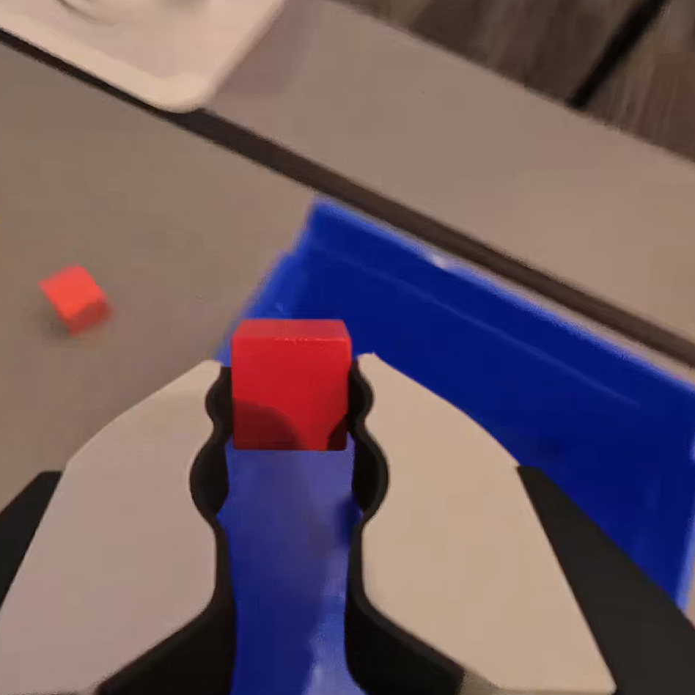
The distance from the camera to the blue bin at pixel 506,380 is 33 cm.
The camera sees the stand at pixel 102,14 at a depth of 43 cm.
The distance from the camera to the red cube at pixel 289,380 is 12 cm.
